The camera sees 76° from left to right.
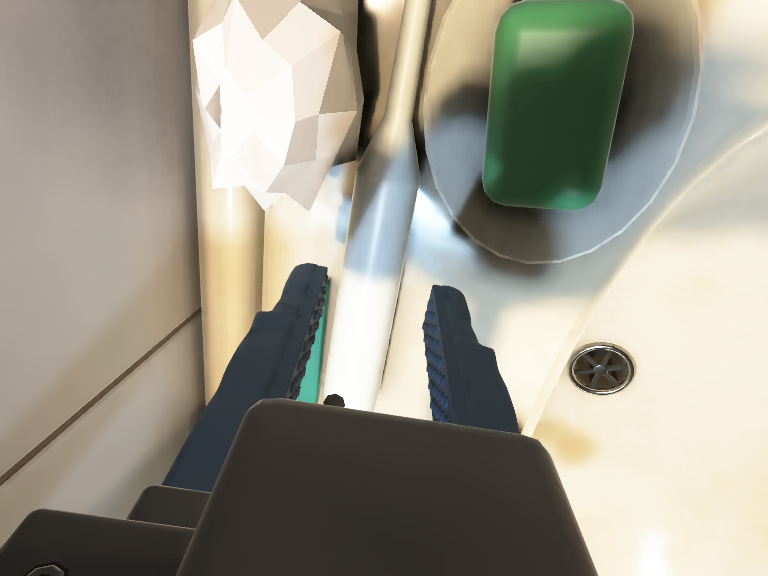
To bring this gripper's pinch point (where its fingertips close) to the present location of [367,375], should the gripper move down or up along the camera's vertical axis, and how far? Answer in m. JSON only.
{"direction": "down", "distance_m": 0.036}

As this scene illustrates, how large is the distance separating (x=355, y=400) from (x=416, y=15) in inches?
6.16

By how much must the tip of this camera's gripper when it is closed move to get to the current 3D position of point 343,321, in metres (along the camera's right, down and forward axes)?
(-0.015, 0.011, 0.039)

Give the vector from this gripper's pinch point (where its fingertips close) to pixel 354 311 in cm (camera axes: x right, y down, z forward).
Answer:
(-1.0, 0.7, 3.4)

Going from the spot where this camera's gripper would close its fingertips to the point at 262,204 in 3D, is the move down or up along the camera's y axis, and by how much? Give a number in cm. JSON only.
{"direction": "up", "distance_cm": 3.0}

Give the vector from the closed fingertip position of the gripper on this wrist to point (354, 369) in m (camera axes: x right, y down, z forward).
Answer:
(-0.010, 0.033, 0.049)

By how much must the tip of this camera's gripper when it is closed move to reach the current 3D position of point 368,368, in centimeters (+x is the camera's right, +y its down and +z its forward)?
(-0.4, 3.2, 5.0)

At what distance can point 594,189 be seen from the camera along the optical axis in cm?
16.1

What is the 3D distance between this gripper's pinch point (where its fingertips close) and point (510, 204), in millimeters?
57

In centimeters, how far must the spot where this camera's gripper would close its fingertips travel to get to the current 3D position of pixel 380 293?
2.9

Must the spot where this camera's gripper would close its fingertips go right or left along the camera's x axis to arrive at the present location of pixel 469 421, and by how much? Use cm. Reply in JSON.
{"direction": "right", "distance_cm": 2.0}

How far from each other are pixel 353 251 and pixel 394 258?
0.053 feet

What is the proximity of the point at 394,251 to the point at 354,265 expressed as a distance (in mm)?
17

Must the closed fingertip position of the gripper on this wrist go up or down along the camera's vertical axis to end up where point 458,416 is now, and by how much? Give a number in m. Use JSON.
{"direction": "down", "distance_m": 0.024}

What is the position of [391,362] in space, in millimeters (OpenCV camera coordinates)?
(4, 37, 244)

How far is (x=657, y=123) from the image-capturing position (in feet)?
0.520

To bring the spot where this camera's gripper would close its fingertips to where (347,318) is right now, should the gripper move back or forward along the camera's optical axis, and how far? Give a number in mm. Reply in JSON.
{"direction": "forward", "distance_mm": 37}

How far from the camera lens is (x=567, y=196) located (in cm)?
16.2

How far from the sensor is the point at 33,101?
5.27 inches

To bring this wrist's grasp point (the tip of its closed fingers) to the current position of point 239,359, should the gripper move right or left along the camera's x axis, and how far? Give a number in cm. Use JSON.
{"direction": "left", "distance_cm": 2.9}
